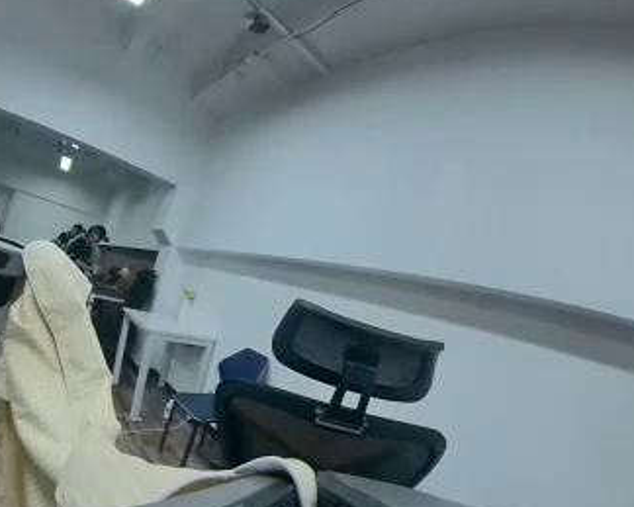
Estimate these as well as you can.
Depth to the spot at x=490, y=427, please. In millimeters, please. 942 millimeters.
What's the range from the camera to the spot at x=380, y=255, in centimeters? 145.7 centimeters.
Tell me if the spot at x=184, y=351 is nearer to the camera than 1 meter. No.
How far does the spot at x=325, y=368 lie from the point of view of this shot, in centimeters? 54.5 centimeters.
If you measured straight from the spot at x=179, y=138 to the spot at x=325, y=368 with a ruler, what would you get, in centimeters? 330.7 centimeters.
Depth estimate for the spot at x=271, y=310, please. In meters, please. 2.000 meters.
